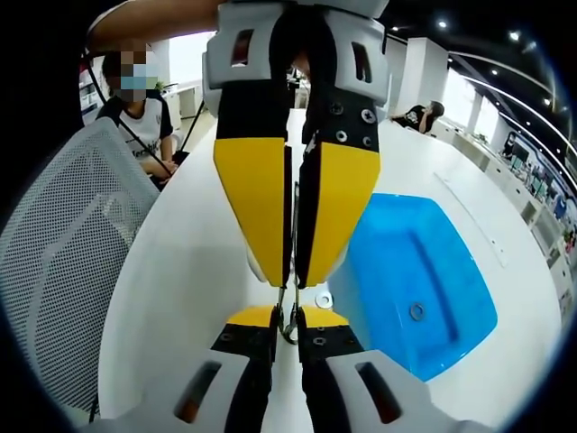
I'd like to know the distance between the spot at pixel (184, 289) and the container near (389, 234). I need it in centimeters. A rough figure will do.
23 centimetres

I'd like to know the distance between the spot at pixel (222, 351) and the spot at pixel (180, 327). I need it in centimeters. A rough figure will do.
10 centimetres

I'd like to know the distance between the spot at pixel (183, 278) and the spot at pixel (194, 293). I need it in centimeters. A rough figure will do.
2 centimetres

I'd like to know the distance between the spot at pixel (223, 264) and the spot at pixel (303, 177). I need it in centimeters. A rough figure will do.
14 centimetres

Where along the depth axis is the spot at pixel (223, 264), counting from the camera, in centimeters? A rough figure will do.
17 centimetres

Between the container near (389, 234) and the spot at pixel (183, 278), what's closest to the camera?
The spot at pixel (183, 278)

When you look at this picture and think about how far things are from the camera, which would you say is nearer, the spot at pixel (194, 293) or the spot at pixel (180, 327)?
The spot at pixel (180, 327)

